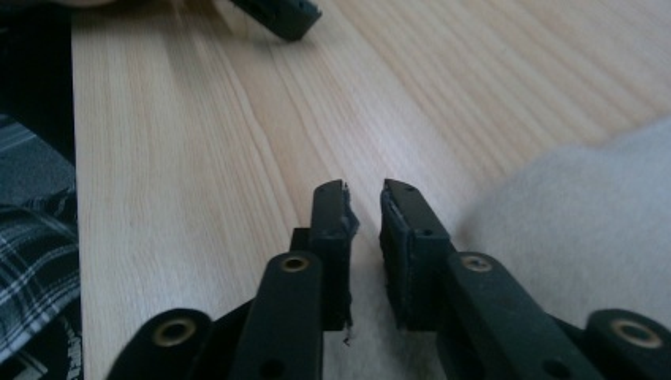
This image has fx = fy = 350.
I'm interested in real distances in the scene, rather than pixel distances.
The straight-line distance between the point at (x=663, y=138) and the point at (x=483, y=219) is 0.075 metres.
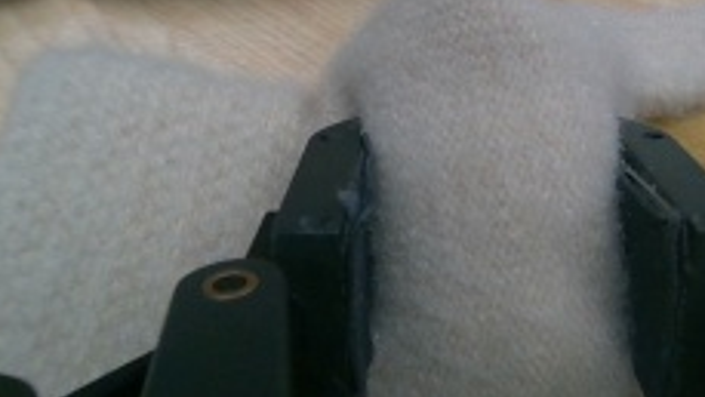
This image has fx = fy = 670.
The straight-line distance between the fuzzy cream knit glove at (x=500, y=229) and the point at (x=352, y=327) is 0.021 metres.
